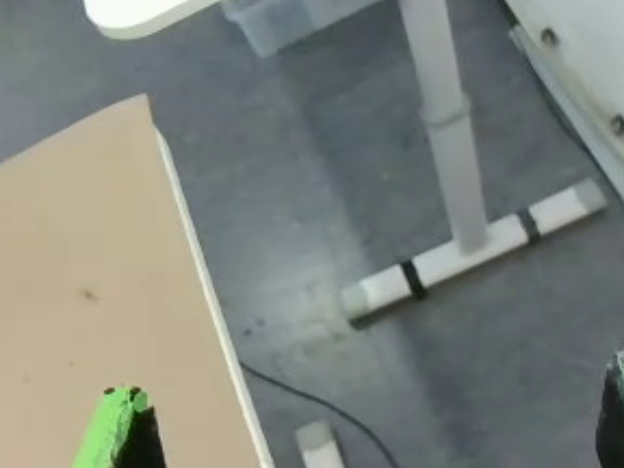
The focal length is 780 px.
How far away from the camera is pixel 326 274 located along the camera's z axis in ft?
4.905

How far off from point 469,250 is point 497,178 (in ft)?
0.608

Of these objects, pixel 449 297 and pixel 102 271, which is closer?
pixel 102 271

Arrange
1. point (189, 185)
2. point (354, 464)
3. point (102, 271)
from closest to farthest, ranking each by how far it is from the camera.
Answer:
point (102, 271) < point (354, 464) < point (189, 185)

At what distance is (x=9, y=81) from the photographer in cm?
202.4

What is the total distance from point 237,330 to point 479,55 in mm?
778

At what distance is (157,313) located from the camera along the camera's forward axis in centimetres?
47.1

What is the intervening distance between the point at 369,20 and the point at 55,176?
134.5 centimetres

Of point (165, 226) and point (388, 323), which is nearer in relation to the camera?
point (165, 226)

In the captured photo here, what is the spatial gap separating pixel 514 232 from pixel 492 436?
0.377m

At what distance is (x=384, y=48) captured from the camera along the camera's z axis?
1716 millimetres

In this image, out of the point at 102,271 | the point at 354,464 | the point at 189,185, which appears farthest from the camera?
the point at 189,185

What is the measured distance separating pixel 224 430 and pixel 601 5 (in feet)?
3.437

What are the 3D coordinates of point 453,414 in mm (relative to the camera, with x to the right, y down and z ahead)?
(242, 310, 1302)

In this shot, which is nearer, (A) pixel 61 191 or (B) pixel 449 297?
(A) pixel 61 191

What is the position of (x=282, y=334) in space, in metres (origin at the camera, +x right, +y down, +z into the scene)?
(-0.055, 0.189, 1.458)

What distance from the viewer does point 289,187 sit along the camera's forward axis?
1.610 meters

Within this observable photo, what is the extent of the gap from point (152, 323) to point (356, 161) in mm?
1162

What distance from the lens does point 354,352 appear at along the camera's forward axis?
140.6 cm

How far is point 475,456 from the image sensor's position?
1.262m

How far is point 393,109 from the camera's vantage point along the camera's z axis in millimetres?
1629

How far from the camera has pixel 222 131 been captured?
1.728m

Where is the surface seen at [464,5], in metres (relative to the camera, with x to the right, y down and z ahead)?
(0.349, -0.521, 1.714)
